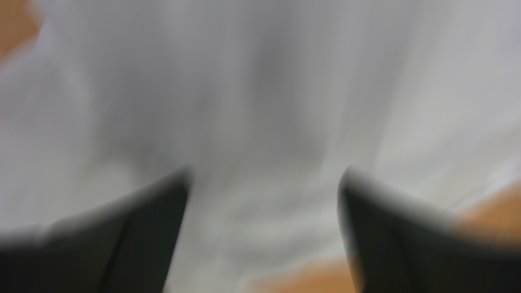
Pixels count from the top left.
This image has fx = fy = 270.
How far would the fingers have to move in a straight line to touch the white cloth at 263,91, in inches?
2.0 inches
